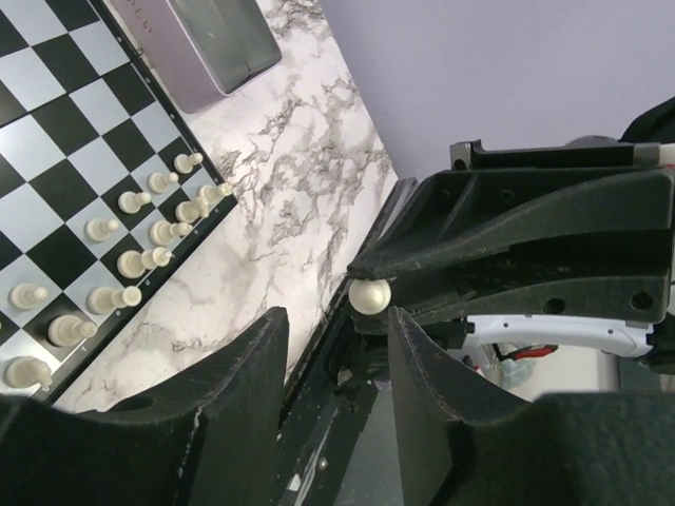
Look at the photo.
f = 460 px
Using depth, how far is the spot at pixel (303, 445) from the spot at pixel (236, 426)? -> ~43.6 cm.
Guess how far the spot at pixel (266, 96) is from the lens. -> ~51.5 cm.
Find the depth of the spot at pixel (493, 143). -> ~71.1 cm.
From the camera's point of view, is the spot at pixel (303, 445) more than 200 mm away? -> Yes.
